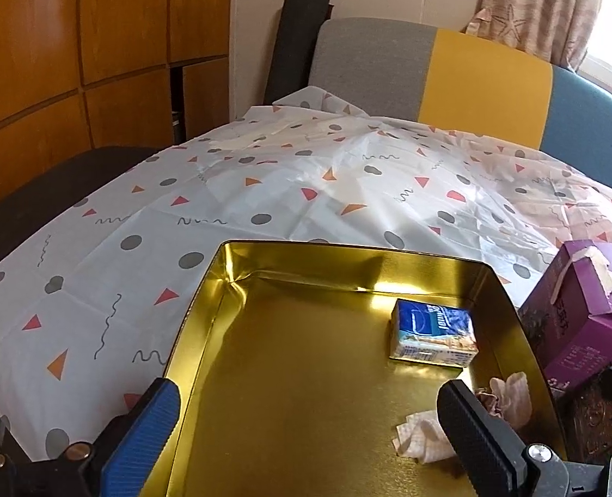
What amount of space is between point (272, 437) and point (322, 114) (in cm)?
84.6

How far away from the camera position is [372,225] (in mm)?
428

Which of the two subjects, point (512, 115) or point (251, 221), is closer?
point (251, 221)

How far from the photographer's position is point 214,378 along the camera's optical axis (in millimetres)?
250

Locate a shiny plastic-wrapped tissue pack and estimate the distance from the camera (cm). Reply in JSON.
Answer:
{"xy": [433, 341], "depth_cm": 25.5}

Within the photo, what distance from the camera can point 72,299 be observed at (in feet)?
1.023

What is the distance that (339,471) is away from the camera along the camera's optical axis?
19.2 cm

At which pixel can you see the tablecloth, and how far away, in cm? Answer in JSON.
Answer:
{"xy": [256, 188], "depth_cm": 49.8}

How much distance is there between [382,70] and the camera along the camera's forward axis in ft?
3.018

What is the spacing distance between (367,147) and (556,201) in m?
0.458

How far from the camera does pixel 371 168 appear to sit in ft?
1.782

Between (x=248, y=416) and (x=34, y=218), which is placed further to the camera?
(x=34, y=218)

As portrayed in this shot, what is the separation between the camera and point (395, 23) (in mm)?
877

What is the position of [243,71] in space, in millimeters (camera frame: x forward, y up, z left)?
(1371, 825, 283)

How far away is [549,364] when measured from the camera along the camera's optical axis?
0.676 ft

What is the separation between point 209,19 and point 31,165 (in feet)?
3.012

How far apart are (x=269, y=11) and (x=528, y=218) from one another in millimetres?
1278

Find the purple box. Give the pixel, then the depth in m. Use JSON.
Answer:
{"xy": [588, 319], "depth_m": 0.173}

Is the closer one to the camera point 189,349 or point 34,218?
point 189,349

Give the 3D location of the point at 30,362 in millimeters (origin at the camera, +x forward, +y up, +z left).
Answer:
(236, -105, 279)

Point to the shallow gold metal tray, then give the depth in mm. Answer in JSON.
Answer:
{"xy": [202, 319], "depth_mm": 269}

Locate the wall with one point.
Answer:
(11, 41)
